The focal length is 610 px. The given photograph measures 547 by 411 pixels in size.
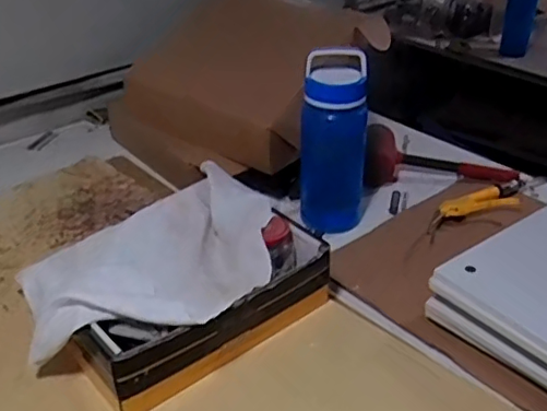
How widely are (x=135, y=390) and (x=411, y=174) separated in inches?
27.91

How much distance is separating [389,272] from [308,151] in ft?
0.749

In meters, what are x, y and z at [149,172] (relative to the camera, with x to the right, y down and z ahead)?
(-0.242, -0.065, 1.214)

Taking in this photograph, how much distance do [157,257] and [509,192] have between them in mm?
661

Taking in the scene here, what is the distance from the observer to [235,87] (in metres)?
1.076

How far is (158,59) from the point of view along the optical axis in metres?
1.126

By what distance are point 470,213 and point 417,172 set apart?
174 millimetres

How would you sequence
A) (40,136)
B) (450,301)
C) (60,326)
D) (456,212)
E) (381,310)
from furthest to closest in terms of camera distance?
(40,136) > (456,212) > (381,310) > (450,301) > (60,326)

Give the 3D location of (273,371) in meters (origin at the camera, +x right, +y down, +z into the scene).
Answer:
(0.001, 0.202, 0.748)

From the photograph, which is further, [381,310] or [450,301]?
[381,310]

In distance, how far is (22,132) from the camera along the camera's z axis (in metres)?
1.299

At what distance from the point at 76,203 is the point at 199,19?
0.393m

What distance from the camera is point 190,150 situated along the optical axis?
3.526ft

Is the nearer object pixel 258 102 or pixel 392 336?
pixel 392 336

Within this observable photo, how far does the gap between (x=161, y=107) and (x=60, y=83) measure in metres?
0.334

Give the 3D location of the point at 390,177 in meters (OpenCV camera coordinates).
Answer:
(0.222, -0.053, 1.150)

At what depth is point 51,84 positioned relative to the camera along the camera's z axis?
1318 millimetres

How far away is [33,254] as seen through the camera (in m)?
0.943

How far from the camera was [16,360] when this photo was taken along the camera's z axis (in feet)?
2.538

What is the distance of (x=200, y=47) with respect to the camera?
111.4 cm

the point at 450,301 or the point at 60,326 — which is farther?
the point at 450,301

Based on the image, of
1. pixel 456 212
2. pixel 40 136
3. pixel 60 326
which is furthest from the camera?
pixel 40 136

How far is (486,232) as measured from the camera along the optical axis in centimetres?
100.6
